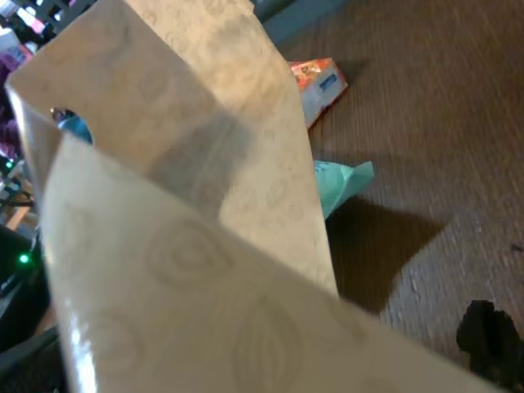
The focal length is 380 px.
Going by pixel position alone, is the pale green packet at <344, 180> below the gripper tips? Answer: no
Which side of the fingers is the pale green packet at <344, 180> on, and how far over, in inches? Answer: 1.2 to the right
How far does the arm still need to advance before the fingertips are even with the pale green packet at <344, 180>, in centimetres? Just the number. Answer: 7.6
